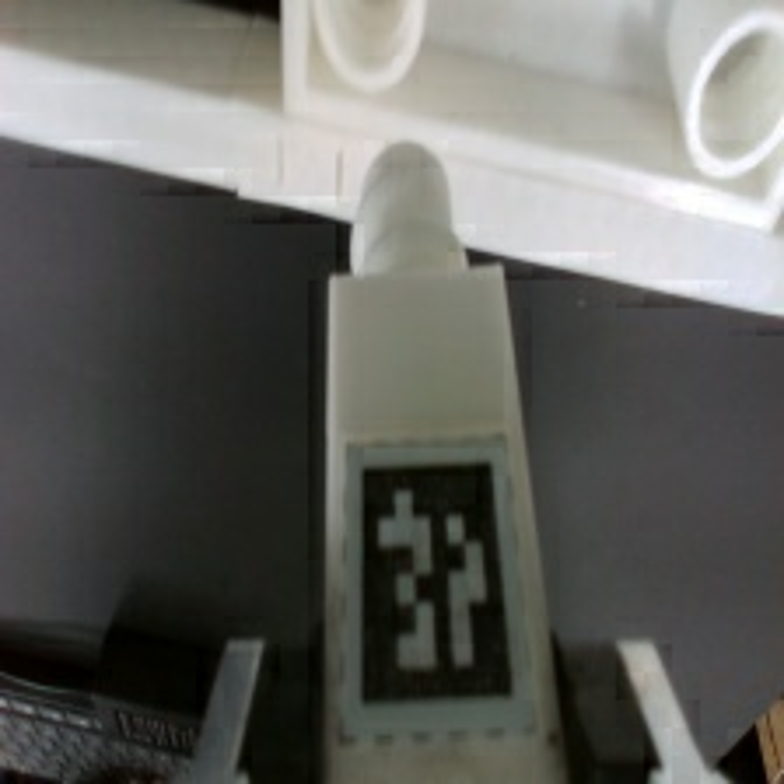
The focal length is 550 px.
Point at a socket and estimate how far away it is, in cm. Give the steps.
Position in the image: (362, 36)
Edge pixels: (323, 47), (418, 47)
Size in pixels = 418 - 323 = 95 px
Actual size ≈ 2.8 cm
Distance from the camera = focal length · actual size / size in pixels = 550 · 2.8 / 95 = 16.2 cm
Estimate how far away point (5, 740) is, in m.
0.417
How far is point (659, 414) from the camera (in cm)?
27.1
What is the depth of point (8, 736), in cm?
41.3
